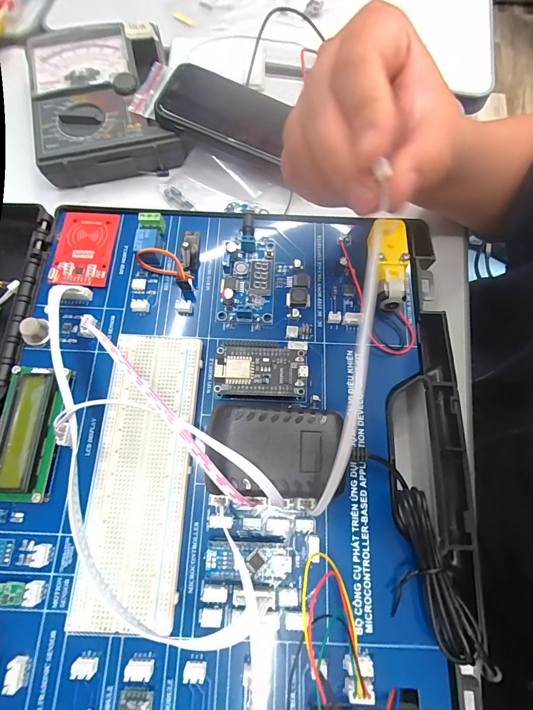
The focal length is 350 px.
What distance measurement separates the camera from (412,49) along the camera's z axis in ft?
0.493

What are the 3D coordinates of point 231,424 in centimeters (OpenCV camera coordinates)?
(-1.9, 3.8, 19.1)

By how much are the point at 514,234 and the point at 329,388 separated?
7.07 inches

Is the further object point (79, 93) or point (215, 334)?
point (79, 93)

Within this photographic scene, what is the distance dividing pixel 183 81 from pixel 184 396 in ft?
0.894

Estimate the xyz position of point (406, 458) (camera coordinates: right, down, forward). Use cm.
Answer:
(10.2, 7.5, 25.9)

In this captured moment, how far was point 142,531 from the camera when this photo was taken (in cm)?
20.0

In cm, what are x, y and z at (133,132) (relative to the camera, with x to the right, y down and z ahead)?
(-11.3, -18.8, 30.0)

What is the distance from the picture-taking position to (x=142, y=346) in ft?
0.762

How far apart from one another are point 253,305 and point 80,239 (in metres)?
0.138

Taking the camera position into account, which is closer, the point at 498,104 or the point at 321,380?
the point at 321,380

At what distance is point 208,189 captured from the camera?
0.326m

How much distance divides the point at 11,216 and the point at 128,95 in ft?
0.478

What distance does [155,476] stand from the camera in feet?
0.684

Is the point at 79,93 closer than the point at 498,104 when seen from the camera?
Yes

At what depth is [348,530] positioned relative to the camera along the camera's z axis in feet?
0.694

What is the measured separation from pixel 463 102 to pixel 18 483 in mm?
515

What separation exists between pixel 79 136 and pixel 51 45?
0.379 feet

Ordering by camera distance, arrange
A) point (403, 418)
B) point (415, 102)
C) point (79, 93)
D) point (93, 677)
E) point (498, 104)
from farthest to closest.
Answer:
point (498, 104), point (79, 93), point (403, 418), point (93, 677), point (415, 102)

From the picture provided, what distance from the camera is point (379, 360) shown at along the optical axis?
0.796 ft

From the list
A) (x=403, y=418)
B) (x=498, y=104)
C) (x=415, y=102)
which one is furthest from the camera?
(x=498, y=104)

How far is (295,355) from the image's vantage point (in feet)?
0.749

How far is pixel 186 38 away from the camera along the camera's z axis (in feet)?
1.268
